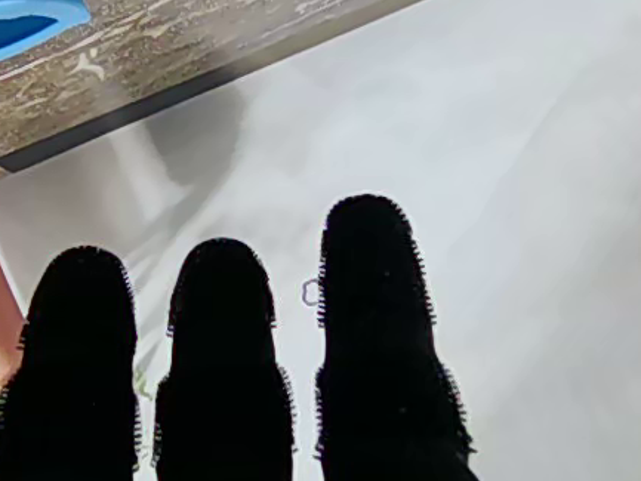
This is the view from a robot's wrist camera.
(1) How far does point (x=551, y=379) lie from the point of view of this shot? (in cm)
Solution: About 70.3 cm.
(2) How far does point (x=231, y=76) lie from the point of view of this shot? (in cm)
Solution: About 63.3 cm.
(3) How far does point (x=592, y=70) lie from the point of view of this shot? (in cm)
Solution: About 72.3 cm.
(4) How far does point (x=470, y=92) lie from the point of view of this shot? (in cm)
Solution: About 69.8 cm.
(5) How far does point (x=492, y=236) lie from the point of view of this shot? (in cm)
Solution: About 69.8 cm.
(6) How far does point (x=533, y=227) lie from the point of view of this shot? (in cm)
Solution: About 70.6 cm.
